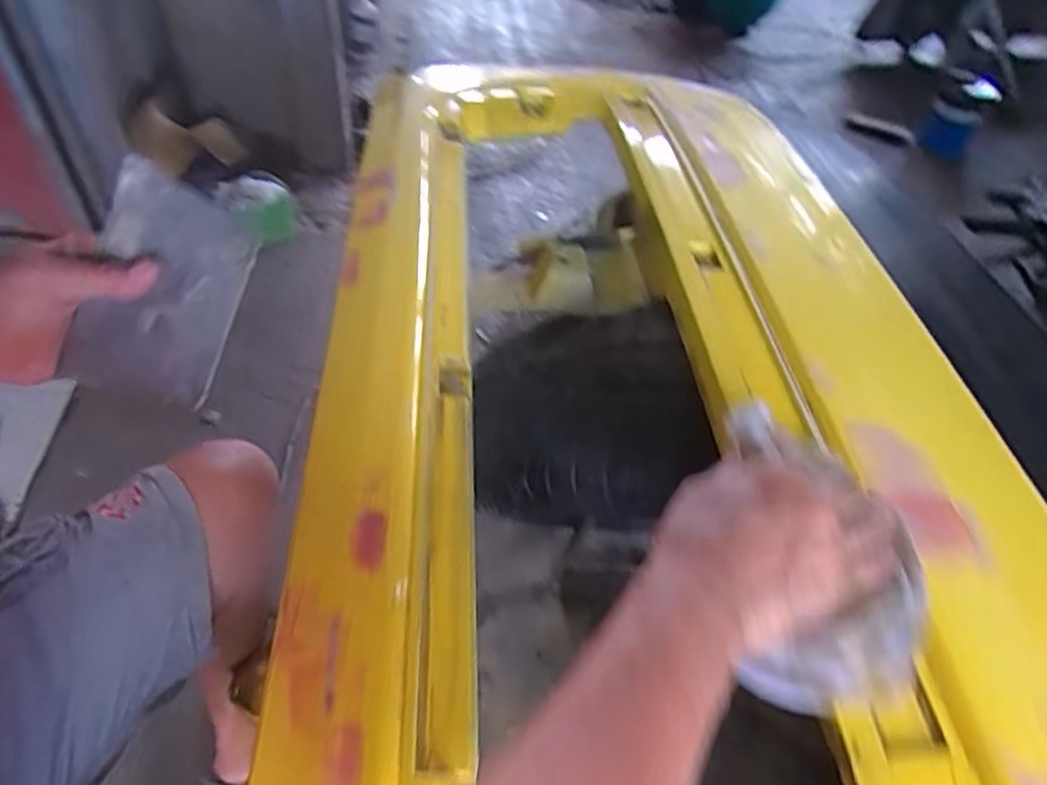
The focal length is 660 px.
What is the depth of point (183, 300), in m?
0.408
